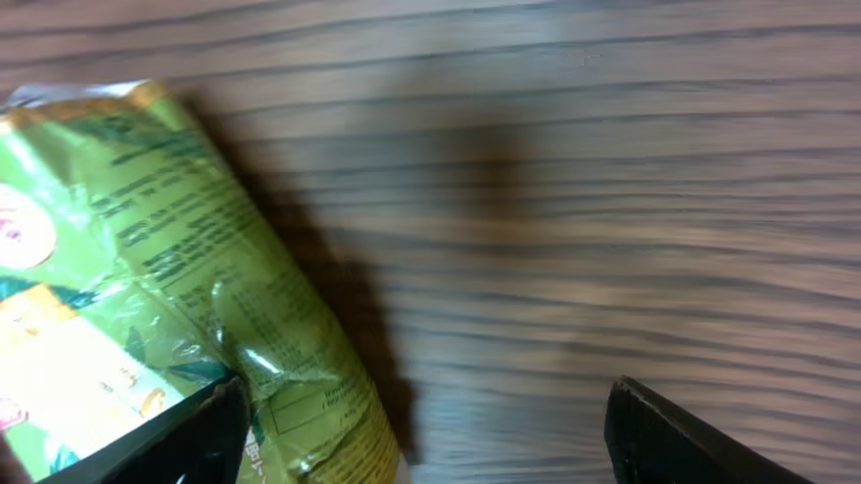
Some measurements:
In the photo, the packet at x=156, y=291 is found to the left of the gripper.
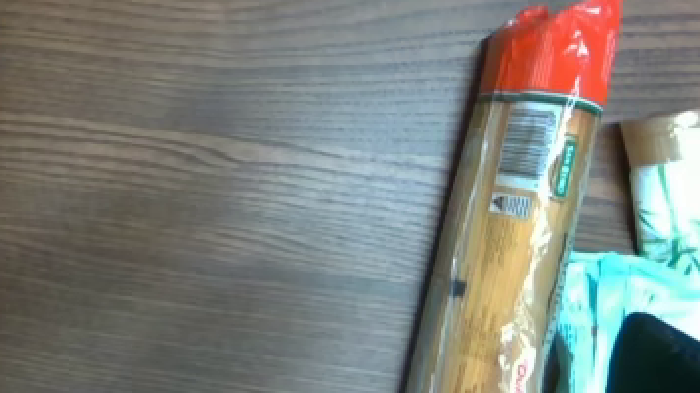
In the photo, the gold cap at x=669, y=137 is found to the right of the gripper.
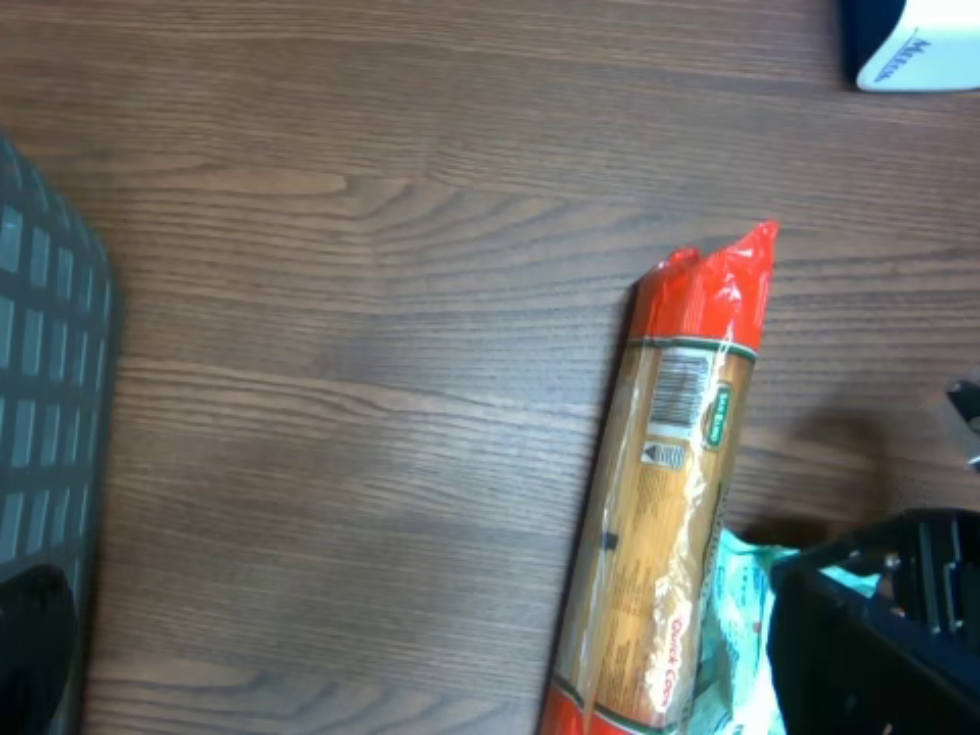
In the photo, the white barcode scanner at x=923, y=43 is found to the right of the gripper.
